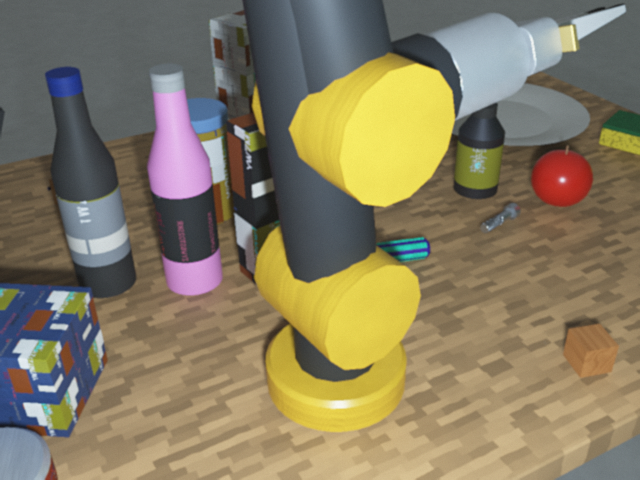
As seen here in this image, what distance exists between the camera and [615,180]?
0.939 meters

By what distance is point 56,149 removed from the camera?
670 millimetres

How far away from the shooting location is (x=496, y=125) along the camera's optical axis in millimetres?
864

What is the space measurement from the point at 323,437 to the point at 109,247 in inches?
11.52

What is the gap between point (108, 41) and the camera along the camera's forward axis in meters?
3.790

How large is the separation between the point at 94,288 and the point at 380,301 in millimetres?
340

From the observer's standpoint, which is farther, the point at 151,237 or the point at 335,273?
the point at 151,237

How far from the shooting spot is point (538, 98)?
1.145m

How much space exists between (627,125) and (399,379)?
61.0cm

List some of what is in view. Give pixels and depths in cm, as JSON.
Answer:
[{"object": "bottle", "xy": [479, 154], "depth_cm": 87.0}]

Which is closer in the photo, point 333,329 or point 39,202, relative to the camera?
point 333,329

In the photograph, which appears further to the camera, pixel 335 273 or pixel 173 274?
pixel 173 274

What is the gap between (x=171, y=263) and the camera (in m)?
0.732

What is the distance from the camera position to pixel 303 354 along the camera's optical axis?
59.1cm

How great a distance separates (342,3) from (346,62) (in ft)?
0.111

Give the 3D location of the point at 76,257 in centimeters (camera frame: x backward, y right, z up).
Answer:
(-72.4, -24.4, -1.8)

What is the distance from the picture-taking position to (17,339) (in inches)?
22.22

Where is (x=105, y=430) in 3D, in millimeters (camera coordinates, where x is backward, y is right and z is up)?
(-596, -177, -157)
